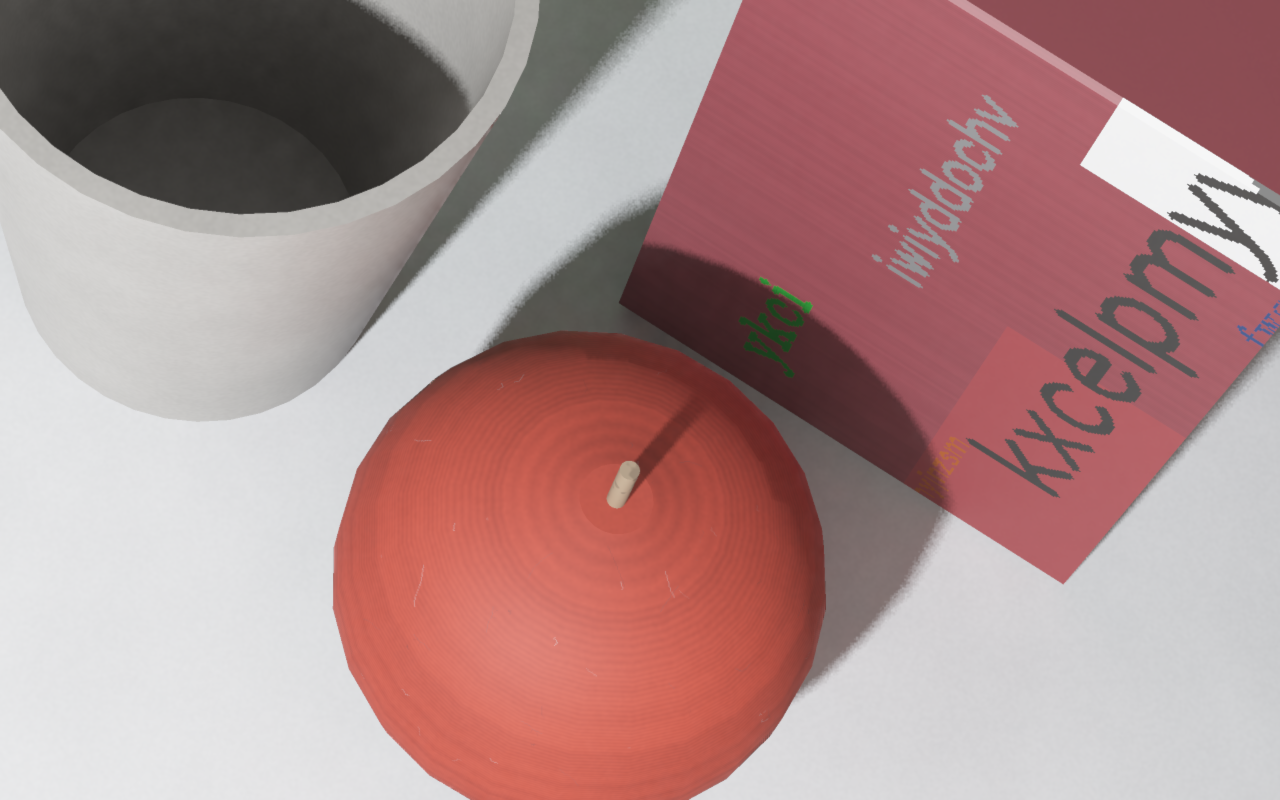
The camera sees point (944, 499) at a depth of 53 cm.
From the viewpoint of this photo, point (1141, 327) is 46 cm away.
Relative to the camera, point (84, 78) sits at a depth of 52 cm.
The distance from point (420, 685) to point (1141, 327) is 10 cm.
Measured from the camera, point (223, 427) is 52 cm away.
